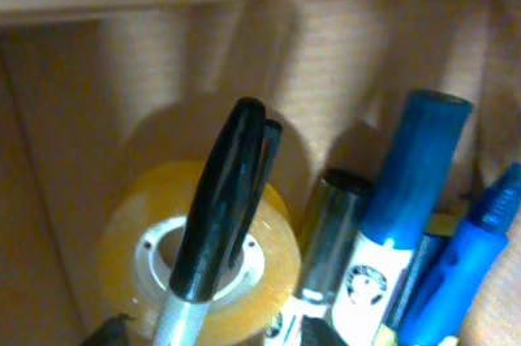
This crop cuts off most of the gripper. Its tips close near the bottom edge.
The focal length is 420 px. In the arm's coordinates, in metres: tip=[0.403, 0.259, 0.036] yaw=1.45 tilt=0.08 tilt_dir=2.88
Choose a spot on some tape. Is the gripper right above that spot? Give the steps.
Tape: pixel (147, 219)
Where the gripper would land: (216, 248)
Error right in the picture ≈ -0.018 m
Error up in the picture ≈ 0.017 m
Picture right, in the arm's axes = (cos(yaw), sin(yaw)) = (cos(1.45), sin(1.45)) = (0.121, 0.993)
Picture up, in the arm's axes = (-sin(yaw), cos(yaw)) = (-0.993, 0.121)
Move = error right × picture right + error up × picture up = -0.018 × (0.121, 0.993) + 0.017 × (-0.993, 0.121) = (-0.019, -0.016) m
Target = tip + move = (0.403, 0.259) + (-0.019, -0.016) = (0.384, 0.243) m
Distance to move = √((-0.019)² + (-0.016)²) = 0.025 m
Lined up (within 0.02 m)? 0.025 ≥ 0.02, so no
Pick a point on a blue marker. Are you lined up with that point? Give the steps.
Blue marker: pixel (439, 306)
Where the gripper would land: (216, 248)
Error right in the picture ≈ 0.060 m
Error up in the picture ≈ -0.005 m
Picture right, in the arm's axes = (cos(yaw), sin(yaw)) = (cos(1.45), sin(1.45)) = (0.121, 0.993)
Picture up, in the arm's axes = (-sin(yaw), cos(yaw)) = (-0.993, 0.121)
Move = error right × picture right + error up × picture up = 0.060 × (0.121, 0.993) + (-0.005) × (-0.993, 0.121) = (0.012, 0.059) m
Target = tip + move = (0.403, 0.259) + (0.012, 0.059) = (0.415, 0.318) m
Distance to move = √(0.012² + 0.059²) = 0.060 m
Lined up (within 0.02 m)? 0.060 ≥ 0.02, so no
